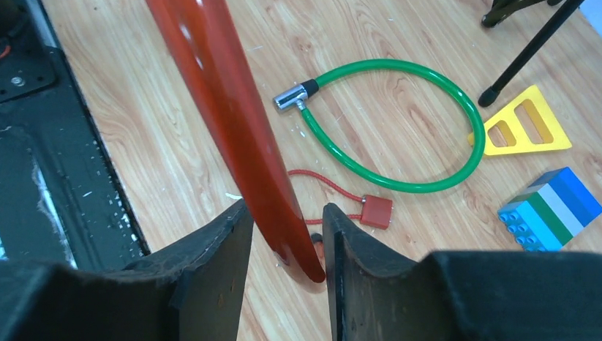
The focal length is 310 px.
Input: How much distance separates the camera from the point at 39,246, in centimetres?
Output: Close to 31.8 centimetres.
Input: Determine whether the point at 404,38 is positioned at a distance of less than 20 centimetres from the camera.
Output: No.
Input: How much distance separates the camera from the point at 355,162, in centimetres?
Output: Close to 35.2 centimetres.
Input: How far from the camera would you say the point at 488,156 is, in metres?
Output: 0.401 metres or so.
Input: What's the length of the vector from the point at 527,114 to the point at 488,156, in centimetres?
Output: About 9.6 centimetres apart.
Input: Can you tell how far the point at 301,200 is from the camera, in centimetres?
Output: 36.5 centimetres.
